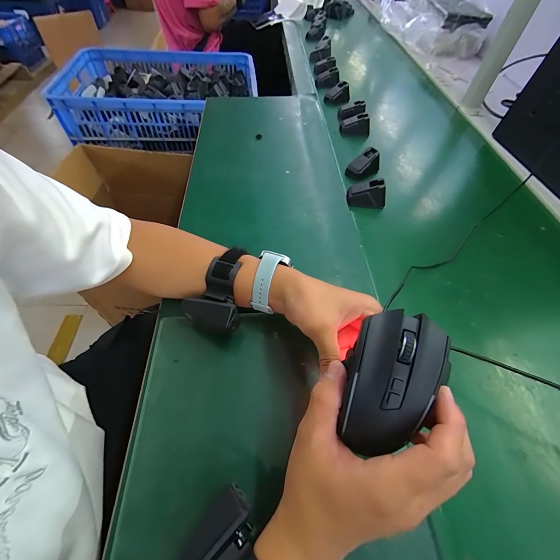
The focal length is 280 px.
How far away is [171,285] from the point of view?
1.163ft

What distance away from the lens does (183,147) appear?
2.931ft

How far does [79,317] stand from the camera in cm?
117.2

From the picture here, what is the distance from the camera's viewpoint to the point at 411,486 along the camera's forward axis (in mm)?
160

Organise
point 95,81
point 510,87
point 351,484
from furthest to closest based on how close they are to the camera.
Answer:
point 95,81
point 510,87
point 351,484

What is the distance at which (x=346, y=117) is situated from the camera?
0.67 metres

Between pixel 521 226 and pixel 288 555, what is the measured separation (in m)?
0.57

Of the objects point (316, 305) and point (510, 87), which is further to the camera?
point (510, 87)

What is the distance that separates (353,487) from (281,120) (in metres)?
0.72

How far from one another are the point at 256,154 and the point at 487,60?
890 millimetres

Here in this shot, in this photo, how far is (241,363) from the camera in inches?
12.84

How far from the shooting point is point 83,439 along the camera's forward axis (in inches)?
13.94

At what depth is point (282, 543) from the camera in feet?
0.62

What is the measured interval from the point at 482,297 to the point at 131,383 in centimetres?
56.7

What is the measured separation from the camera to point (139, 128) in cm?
85.0

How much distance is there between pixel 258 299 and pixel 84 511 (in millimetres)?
285

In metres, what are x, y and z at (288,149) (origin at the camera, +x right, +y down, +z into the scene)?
(0.020, -0.286, 0.604)

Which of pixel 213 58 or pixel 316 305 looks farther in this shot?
pixel 213 58

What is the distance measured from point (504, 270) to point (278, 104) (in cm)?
63.0

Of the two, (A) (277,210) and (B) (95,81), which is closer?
(A) (277,210)

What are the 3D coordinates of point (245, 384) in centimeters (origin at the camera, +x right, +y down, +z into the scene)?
(-4.0, 11.8, 31.4)

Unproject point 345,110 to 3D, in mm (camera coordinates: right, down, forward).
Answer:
(164, -422, 690)

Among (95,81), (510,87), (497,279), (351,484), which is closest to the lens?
(351,484)
